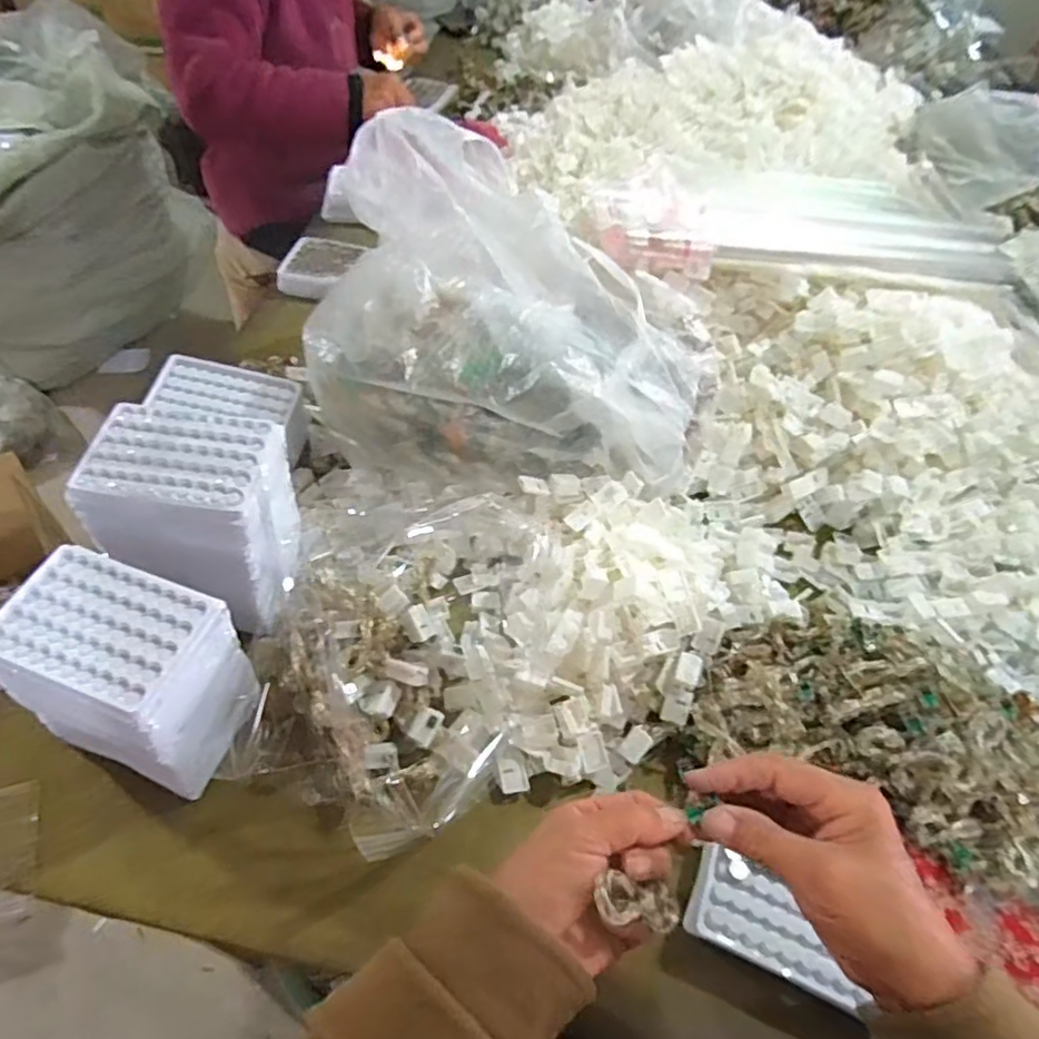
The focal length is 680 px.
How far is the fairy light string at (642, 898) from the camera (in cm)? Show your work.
Opposite edges: (593, 893), (680, 915)
True size ≈ 4.5 cm
Size in pixels = √((680 − 593)² + (915 − 893)²) = 90 px
Depth = focal length × true size ÷ size in pixels = 680 × 4.5 ÷ 90 = 34.0 cm
